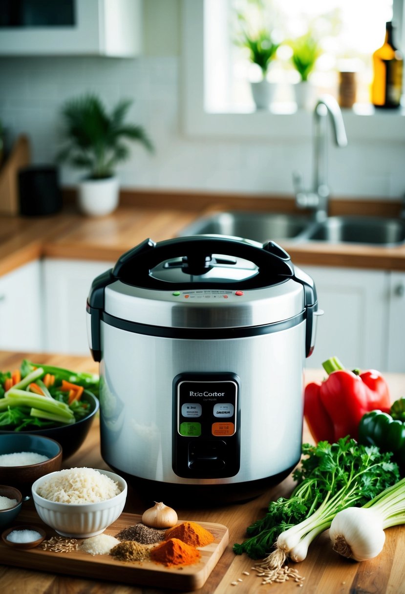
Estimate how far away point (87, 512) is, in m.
0.879
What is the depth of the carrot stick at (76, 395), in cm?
120.6
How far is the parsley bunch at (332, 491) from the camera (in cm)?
98.2
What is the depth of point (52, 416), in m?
1.117
